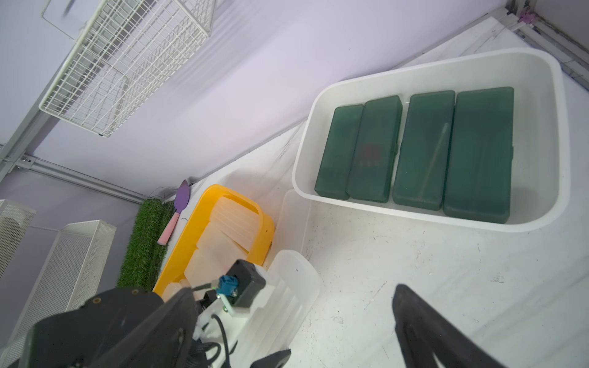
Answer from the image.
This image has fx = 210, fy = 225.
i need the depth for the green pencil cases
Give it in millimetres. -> About 342 mm.
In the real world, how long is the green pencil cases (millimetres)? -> About 196 mm.
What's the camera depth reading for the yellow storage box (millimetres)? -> About 441 mm.
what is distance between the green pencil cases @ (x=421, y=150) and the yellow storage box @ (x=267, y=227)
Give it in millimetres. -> About 316 mm.
